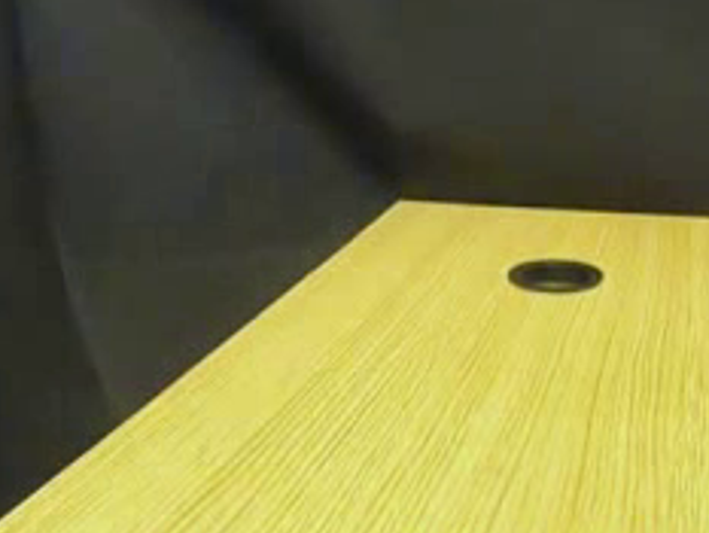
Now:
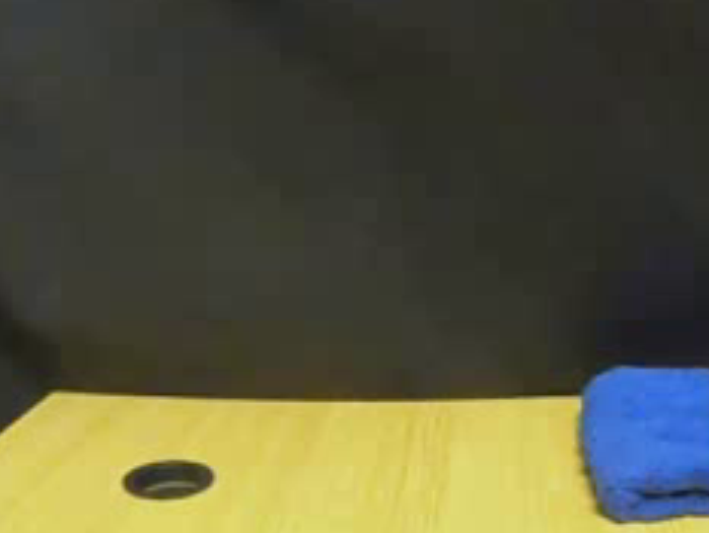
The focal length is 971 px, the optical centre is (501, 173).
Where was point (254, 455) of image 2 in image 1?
[634, 257]
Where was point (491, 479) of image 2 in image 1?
out of view
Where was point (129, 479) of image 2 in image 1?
[514, 275]
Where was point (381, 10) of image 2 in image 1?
out of view
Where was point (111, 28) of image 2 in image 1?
out of view
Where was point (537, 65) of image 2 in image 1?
out of view
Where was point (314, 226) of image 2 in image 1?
out of view
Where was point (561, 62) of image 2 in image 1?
out of view
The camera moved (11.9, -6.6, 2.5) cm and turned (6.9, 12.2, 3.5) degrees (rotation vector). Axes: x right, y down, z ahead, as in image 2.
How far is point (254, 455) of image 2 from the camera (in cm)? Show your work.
In image 1: (634, 257)
Lens distortion: too large to triangulate
Depth by eye ≈ 56.7 cm
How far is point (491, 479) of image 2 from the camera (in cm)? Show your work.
In image 1: out of view, so can't triangulate
Depth by eye ≈ 53.9 cm
